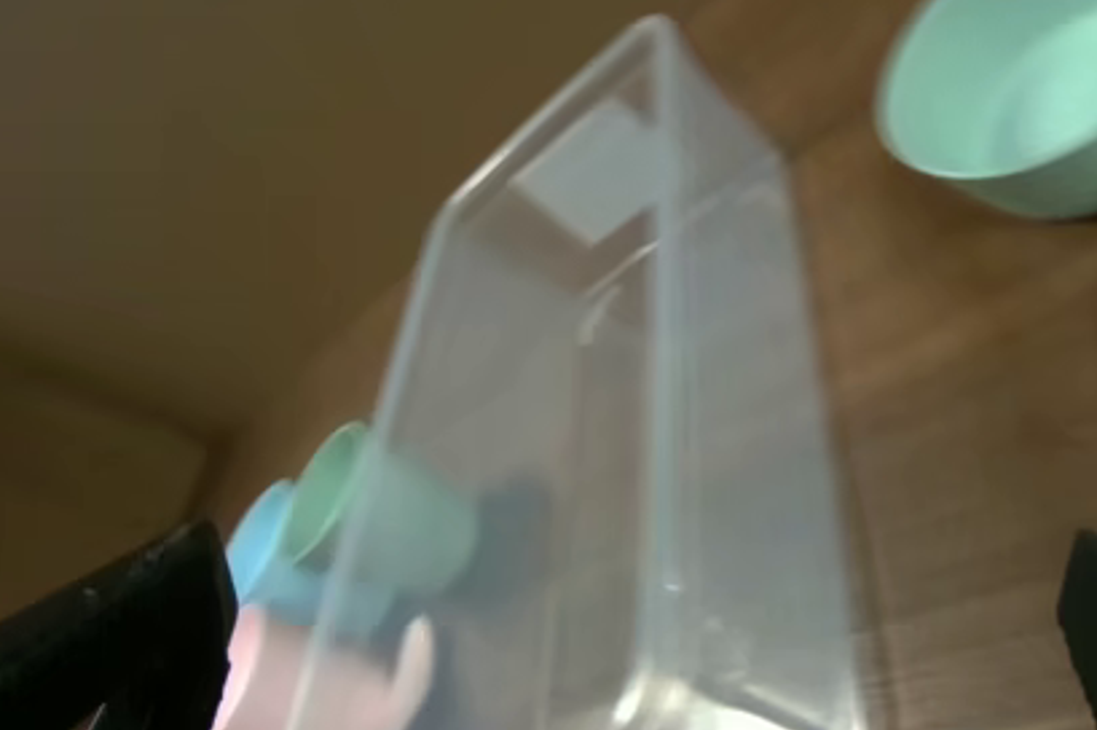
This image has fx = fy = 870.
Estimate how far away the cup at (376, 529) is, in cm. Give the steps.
Physical span: about 5.3 cm
Endpoints: (347, 573), (419, 465)
Apparent span = sqrt((419 - 347)^2 + (573 - 465)^2) = 130 px
Distance from the camera = focal length * physical span / apparent span = 870 * 5.3 / 130 = 35.5 cm
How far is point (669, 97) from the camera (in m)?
0.340
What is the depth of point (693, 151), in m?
0.334
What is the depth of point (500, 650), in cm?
36.0
